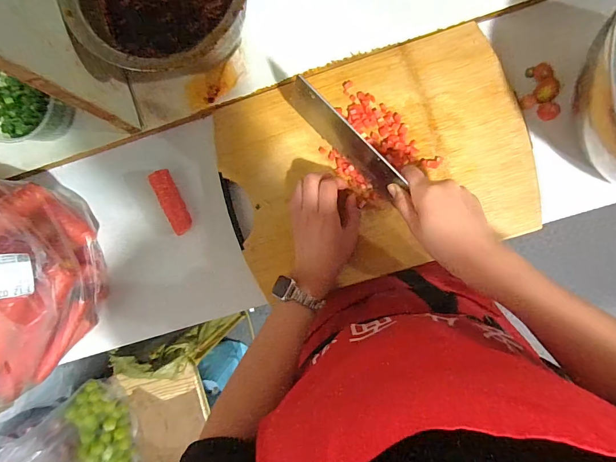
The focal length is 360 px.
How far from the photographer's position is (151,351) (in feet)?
3.25

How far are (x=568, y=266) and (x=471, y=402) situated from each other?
1471mm

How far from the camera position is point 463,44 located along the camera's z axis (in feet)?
1.52

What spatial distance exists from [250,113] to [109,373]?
0.87m

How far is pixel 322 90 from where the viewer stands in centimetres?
47.6

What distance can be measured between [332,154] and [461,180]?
0.17 meters

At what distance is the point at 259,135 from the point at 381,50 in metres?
0.19

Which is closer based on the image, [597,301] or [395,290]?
[395,290]

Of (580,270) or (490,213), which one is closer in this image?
(490,213)

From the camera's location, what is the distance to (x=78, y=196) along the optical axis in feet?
1.72

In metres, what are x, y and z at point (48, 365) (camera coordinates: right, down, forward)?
(-0.340, 0.176, 0.477)

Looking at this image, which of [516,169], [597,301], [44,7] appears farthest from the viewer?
[597,301]

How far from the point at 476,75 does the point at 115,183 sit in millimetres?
507

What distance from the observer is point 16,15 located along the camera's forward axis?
0.32 meters

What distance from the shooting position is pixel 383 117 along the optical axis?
1.539ft

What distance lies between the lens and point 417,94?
467 mm

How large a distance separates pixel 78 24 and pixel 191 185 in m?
0.22

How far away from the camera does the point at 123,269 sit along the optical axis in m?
0.51

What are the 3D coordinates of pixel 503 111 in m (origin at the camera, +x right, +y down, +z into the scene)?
(0.245, -0.151, 0.459)

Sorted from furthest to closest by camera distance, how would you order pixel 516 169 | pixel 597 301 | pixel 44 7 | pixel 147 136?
pixel 597 301, pixel 147 136, pixel 516 169, pixel 44 7

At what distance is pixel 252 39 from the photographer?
19.11 inches

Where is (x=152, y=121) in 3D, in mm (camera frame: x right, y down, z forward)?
(-214, -151, 503)

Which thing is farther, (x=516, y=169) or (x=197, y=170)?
(x=197, y=170)
